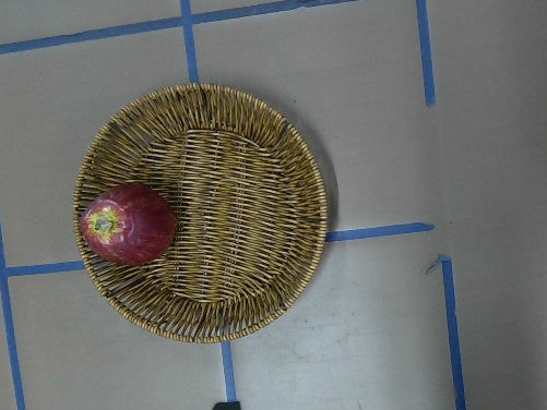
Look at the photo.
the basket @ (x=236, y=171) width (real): 25 cm
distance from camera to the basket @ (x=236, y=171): 52 cm
